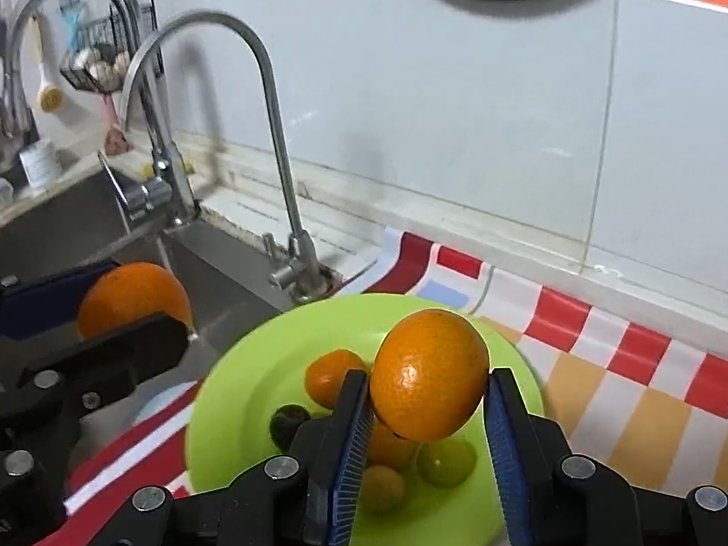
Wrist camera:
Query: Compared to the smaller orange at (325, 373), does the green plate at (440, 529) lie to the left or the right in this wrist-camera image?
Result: right
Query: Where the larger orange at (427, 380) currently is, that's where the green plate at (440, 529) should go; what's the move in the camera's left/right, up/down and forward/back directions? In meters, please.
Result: left by 0.006, up by 0.106, back by 0.092
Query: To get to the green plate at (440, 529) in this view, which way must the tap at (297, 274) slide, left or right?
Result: right
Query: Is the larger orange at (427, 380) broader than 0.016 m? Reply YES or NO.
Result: YES
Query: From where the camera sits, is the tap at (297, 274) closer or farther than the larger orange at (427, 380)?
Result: farther
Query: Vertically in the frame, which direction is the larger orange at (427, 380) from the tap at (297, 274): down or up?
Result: down
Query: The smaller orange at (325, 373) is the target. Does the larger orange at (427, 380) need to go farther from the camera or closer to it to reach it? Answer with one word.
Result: farther
